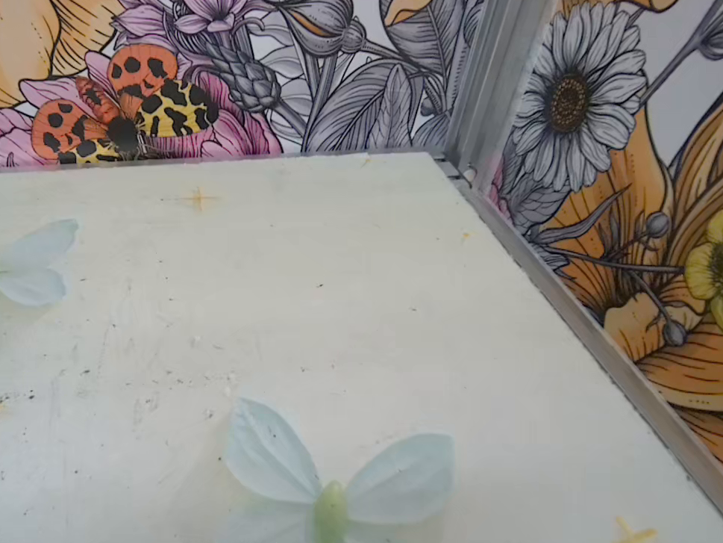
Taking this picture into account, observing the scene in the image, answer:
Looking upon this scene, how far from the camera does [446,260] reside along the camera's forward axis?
33.9 centimetres

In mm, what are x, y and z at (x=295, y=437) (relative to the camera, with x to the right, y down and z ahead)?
(-31, 71, 221)

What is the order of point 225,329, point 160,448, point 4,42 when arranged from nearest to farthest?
point 160,448 → point 225,329 → point 4,42

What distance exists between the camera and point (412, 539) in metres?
0.20

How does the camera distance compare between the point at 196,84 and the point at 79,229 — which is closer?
the point at 79,229

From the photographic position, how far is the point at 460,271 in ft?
1.09

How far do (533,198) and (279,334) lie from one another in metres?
0.28

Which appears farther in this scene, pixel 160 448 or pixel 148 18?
pixel 148 18

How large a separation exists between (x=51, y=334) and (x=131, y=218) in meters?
0.10

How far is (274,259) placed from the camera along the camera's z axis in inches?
12.33

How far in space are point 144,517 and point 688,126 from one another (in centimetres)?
35.2

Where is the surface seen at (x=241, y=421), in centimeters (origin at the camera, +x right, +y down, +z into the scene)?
(-5.6, 6.5, 22.0)

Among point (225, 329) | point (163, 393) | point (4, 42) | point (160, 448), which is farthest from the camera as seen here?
point (4, 42)

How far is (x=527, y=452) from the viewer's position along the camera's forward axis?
0.788 feet

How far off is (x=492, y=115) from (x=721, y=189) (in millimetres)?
199

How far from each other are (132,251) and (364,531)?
0.680 ft

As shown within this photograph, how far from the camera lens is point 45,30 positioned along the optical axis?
0.34 meters

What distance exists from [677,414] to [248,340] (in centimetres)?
27.4

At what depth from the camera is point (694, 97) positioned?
0.33m

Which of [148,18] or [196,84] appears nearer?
[148,18]

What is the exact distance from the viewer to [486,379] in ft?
0.88

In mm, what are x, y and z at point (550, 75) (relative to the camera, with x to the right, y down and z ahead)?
(138, -138, 433)

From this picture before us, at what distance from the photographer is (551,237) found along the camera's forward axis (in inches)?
17.41
